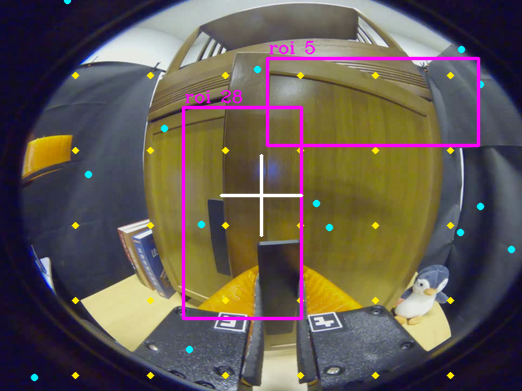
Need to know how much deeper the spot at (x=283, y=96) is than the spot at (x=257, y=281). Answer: 26 mm
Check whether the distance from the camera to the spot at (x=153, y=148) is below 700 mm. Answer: yes
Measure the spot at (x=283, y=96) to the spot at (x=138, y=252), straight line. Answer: 557 mm
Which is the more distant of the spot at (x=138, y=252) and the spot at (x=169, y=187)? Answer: the spot at (x=138, y=252)
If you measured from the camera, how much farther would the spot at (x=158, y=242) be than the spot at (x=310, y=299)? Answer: 283 mm
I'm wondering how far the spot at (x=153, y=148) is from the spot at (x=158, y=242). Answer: 247 mm
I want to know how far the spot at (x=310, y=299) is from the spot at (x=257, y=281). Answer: 43 mm
